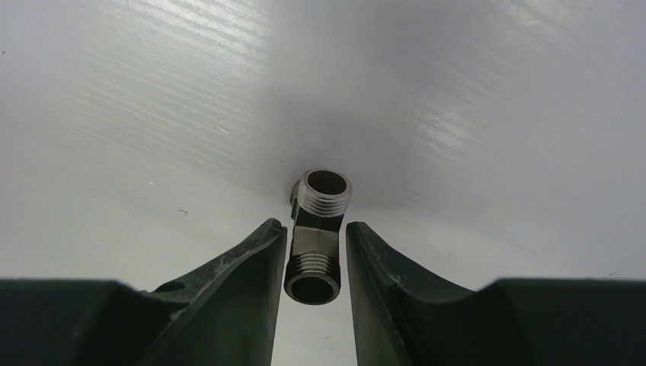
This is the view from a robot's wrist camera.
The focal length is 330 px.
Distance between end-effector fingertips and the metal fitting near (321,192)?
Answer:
2.3 centimeters
